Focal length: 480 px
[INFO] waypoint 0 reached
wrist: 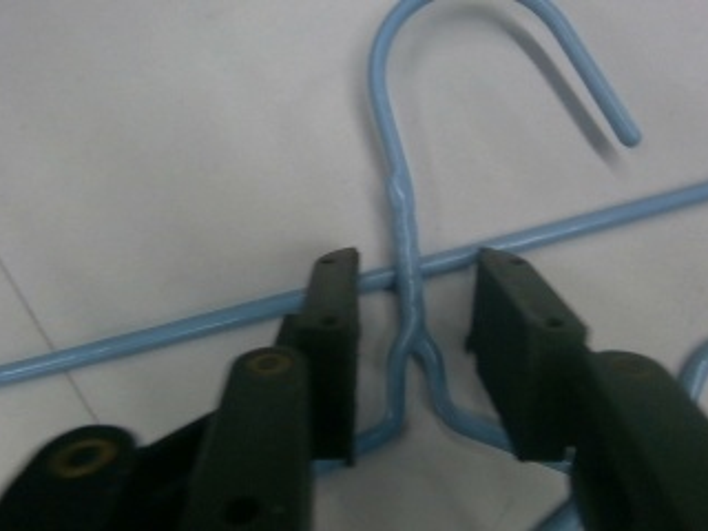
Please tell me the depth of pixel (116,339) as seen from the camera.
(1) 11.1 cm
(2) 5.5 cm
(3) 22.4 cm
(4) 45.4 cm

1

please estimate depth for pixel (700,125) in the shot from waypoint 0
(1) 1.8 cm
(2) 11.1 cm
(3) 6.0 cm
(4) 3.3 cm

2

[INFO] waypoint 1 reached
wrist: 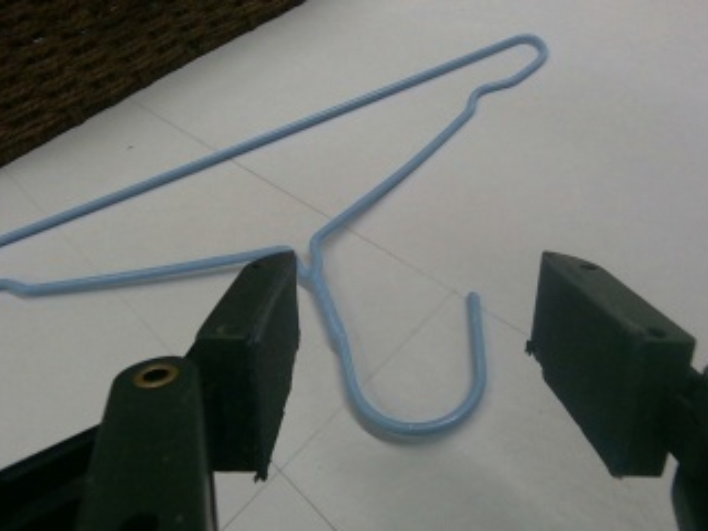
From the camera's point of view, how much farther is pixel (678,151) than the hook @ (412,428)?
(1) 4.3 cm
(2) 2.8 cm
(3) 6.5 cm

3

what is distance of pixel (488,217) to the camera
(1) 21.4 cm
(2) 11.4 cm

1

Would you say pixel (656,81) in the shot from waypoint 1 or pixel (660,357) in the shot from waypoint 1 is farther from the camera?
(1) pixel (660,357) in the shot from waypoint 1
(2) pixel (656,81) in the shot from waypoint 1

2

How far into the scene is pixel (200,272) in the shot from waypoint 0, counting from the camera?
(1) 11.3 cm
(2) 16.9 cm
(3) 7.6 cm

1

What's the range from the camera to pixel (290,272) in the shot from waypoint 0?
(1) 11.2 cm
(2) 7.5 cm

1

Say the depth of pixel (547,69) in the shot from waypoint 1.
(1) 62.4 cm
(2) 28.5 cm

2

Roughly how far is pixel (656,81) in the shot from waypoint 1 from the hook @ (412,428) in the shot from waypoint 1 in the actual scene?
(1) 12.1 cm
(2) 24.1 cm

2

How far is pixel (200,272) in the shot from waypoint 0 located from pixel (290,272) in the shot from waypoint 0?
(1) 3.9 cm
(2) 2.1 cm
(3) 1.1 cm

2

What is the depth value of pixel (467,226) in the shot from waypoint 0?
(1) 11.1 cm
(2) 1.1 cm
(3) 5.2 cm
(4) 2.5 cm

1

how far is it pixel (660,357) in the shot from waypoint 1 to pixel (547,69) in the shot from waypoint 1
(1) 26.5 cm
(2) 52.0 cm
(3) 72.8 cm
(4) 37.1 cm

1

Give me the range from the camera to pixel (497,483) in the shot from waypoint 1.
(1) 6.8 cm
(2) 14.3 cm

2

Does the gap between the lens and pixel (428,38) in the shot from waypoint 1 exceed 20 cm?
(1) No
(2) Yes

2

